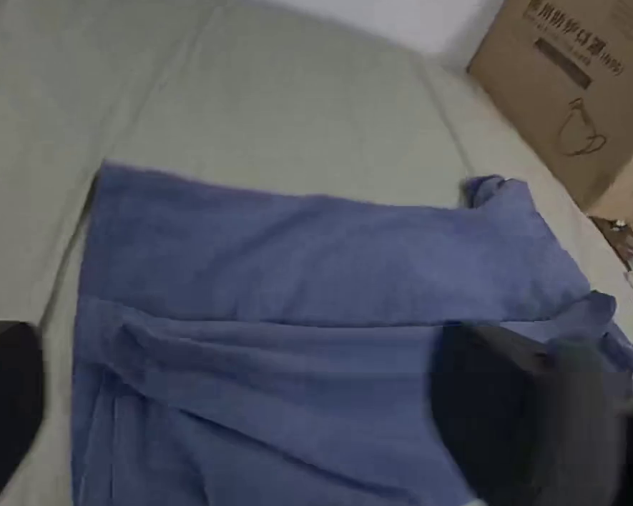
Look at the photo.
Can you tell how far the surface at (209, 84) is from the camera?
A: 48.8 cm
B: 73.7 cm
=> A
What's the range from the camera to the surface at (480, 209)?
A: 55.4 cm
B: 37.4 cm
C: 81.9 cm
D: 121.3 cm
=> A
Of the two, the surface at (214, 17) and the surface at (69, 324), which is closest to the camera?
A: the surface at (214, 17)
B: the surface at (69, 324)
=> B
